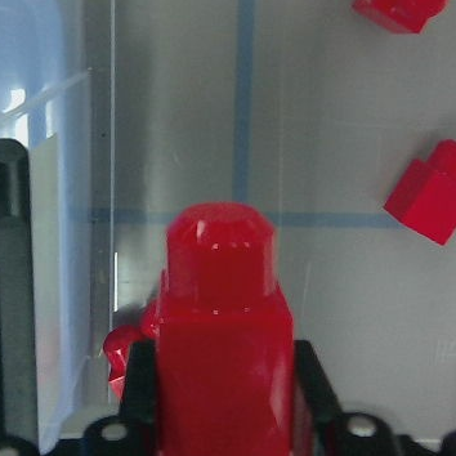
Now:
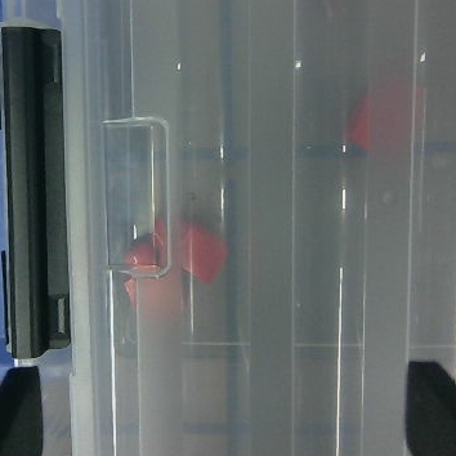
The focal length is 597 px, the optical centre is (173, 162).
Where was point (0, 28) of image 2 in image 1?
out of view
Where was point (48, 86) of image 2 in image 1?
[0, 223]
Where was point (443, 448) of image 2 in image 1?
on the gripper
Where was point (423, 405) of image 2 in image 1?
on the gripper
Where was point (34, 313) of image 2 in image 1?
out of view
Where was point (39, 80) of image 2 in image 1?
out of view
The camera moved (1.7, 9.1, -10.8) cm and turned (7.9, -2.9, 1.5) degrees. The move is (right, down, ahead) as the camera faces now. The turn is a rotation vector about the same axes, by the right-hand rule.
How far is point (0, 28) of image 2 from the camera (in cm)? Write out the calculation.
Match in image 1: out of view, so can't triangulate
Estimated depth ≈ 31.0 cm
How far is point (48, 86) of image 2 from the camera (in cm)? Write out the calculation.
Match in image 1: (0, 223)
Lens distortion: small
With the camera's turn undone = (0, 223) rotated by (-7.9, 2.9, -1.5) degrees = (31, 311)
Disparity in y = 311 − 86 = 225 px
Pixels from centre = 311 − 162 = 149 px
Depth = (focal length × move down − pixels from centre × move ahead) ÷ disparity = (597 × 9.1 − 149 × (-10.8)) ÷ 225 = (5432.7 − (-1609.2)) ÷ 225 = 7041.9 ÷ 225 = 31.3 cm
